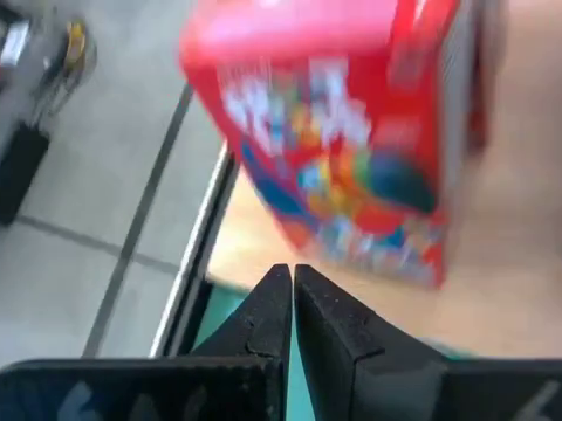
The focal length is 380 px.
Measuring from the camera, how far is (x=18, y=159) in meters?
2.057

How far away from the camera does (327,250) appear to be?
0.603ft

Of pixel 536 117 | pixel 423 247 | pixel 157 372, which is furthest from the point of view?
pixel 536 117

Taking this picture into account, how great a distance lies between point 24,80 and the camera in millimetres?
2459

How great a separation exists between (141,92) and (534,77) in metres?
1.999

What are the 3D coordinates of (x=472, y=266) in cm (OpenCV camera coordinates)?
(8.4, 2.4, 17.0)

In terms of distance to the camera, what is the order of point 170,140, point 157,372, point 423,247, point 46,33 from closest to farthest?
point 157,372 → point 423,247 → point 170,140 → point 46,33

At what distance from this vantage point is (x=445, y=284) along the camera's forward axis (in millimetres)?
172

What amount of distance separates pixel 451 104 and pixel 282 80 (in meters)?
0.043

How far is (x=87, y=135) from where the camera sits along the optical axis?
2.016m

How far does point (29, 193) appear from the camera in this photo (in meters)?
2.082

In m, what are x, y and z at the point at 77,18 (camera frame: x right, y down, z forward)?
(-1.441, -1.367, 2.598)

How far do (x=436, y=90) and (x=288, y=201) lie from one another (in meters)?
0.077

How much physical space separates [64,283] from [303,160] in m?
1.867

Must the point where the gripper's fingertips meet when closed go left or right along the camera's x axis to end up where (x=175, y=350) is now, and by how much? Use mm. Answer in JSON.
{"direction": "left", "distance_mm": 75}

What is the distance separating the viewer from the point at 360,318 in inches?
2.86

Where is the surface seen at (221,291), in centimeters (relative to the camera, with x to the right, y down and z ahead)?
(-4.3, 5.9, 27.4)

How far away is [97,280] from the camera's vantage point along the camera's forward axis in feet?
5.144

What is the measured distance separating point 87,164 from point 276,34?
2.099m

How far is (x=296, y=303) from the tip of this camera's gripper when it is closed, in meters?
0.017

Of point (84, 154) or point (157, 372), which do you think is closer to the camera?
point (157, 372)

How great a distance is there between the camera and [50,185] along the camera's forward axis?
2009 millimetres

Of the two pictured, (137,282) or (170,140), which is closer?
(137,282)

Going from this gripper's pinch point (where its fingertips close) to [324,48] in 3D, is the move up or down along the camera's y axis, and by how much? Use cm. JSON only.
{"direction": "up", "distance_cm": 5.5}

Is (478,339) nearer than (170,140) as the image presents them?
Yes

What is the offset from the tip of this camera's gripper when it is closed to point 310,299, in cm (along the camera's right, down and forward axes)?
(0.3, -0.1, -2.7)

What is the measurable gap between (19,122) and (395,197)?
2.491 meters
